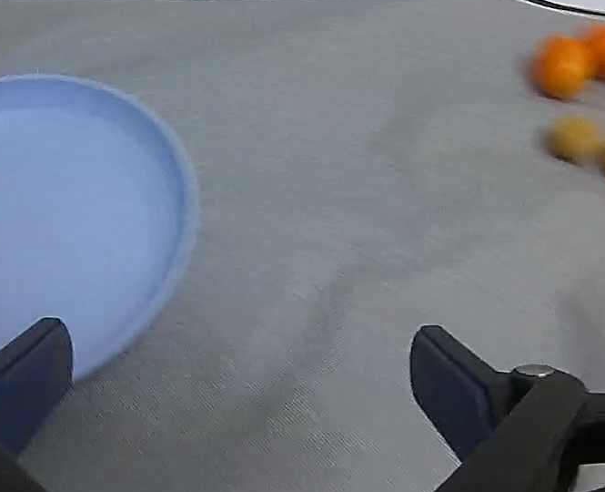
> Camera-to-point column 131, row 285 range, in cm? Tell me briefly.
Depth: 30.0 cm.
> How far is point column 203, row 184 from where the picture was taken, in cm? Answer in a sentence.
I'd estimate 35.2 cm.
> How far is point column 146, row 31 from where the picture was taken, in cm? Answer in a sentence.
It's roughly 42.4 cm from the lens.
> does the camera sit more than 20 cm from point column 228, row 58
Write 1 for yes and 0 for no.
1
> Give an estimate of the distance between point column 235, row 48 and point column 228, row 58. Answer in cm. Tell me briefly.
Around 1.1 cm.
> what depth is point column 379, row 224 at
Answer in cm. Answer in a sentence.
It's roughly 33.9 cm from the lens.
